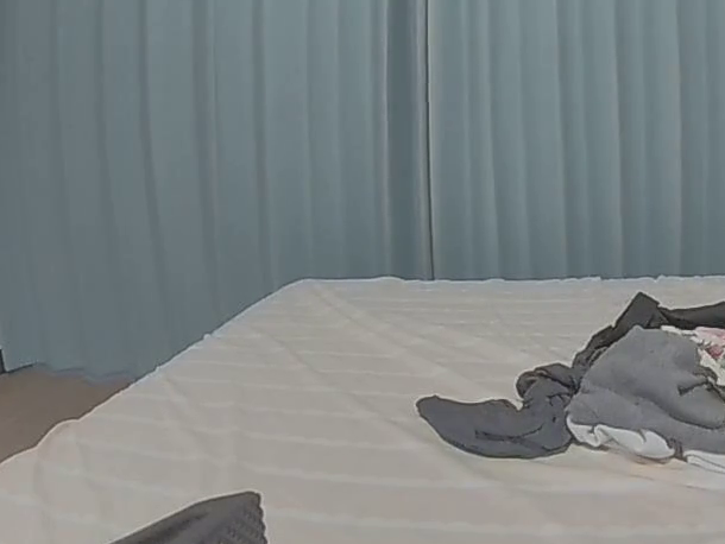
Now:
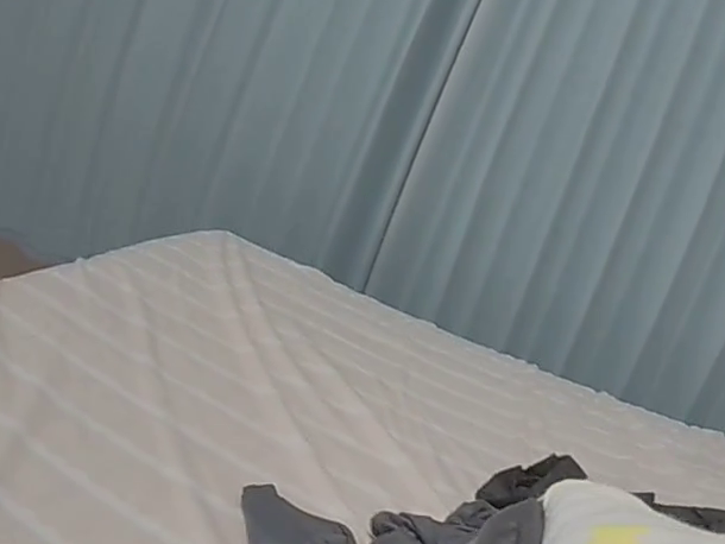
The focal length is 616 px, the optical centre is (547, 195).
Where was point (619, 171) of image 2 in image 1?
[599, 96]
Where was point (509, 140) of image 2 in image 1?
[499, 110]
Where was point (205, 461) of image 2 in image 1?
[379, 402]
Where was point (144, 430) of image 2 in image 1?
[325, 401]
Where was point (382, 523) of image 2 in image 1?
[525, 381]
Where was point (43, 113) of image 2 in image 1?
[101, 260]
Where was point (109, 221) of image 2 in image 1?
[198, 323]
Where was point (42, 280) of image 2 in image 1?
[188, 354]
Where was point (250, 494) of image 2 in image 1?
[422, 405]
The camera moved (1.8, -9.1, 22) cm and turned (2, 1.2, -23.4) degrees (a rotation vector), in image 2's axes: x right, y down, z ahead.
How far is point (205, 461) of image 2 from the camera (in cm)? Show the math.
In image 1: (379, 402)
Lens distortion: too large to triangulate
Depth ≈ 57.9 cm
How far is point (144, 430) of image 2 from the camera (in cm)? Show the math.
In image 1: (325, 401)
Lens distortion: too large to triangulate
Depth ≈ 57.6 cm
